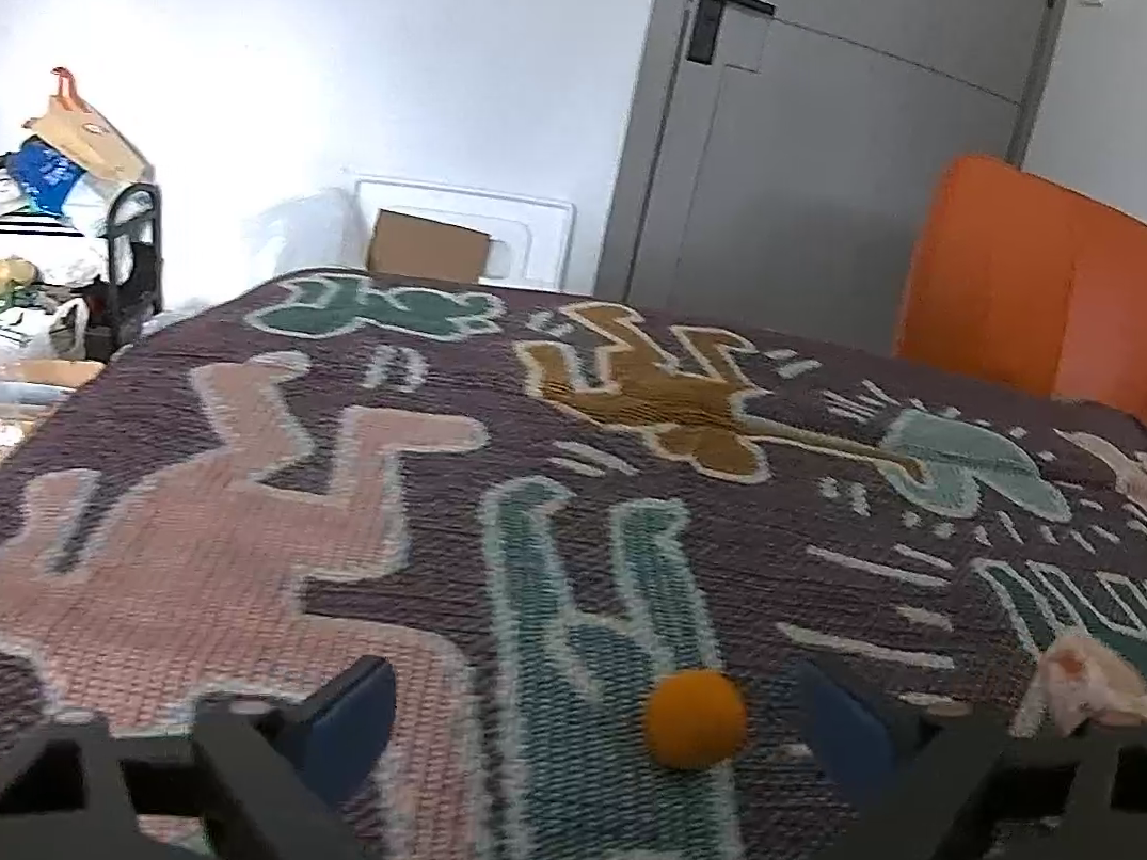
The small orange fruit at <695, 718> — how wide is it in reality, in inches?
That'd be about 1.0 inches.
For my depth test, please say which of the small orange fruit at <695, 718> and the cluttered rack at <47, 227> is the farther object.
The cluttered rack, by depth.
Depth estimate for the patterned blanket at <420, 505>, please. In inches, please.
The camera is 10.3 inches from the patterned blanket at <420, 505>.
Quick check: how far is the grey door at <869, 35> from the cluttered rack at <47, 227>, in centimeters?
About 177.1 centimeters apart.
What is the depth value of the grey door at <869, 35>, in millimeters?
I'd say 1407 millimeters.
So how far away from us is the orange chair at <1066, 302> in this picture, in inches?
It's roughly 29.5 inches from the lens.
